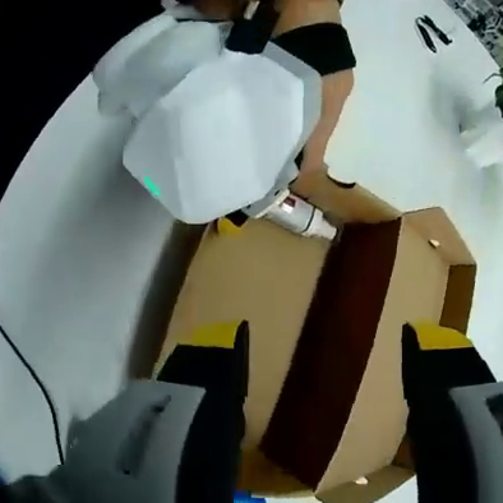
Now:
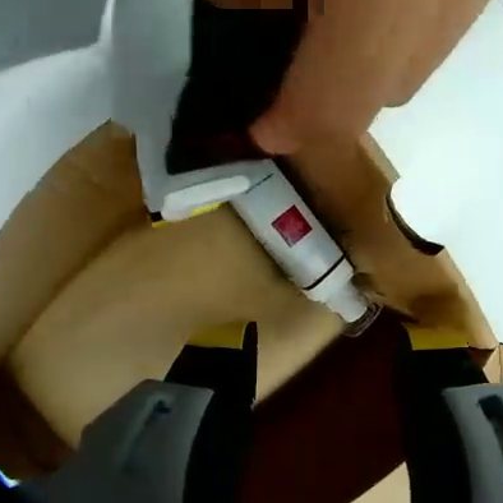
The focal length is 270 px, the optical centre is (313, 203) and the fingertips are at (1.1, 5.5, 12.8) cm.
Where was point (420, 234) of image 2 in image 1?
[344, 178]
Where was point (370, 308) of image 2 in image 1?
[337, 227]
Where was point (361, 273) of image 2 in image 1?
[326, 211]
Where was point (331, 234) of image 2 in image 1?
[304, 199]
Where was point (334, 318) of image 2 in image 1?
[324, 239]
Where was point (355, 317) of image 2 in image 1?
[333, 235]
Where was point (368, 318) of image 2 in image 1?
[340, 231]
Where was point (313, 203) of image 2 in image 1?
[291, 187]
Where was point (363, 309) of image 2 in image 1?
[334, 229]
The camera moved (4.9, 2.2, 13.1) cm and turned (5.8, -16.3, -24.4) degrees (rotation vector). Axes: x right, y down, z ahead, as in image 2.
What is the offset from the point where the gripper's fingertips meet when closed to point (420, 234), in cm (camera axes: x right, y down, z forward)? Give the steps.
Match in image 1: (344, 178)
Lens distortion: small
Without the rotation = (344, 178) rotated by (-5.8, 16.3, 24.4) degrees = (427, 237)
Disparity in x = 427 - 420 = 7 px, too small to triangulate
Depth by eye ≈ 19.0 cm
Right of the camera ≈ 8.0 cm
Down from the camera ≈ 2.3 cm
Offset = (right, down, depth) - fingertips = (8.0, 2.3, 19.0) - (1.1, 5.5, 12.8) = (6.9, -3.2, 6.2) cm
Between the fingers? no
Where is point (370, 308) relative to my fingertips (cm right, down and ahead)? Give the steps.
Match in image 1: (337, 227)
Lens distortion: too large to triangulate
Depth by eye ≈ 15.6 cm
Right of the camera ≈ 3.5 cm
Down from the camera ≈ 6.5 cm
Offset = (right, down, depth) - fingertips = (3.5, 6.5, 15.6) - (1.1, 5.5, 12.8) = (2.4, 1.0, 2.8) cm
Between the fingers? no
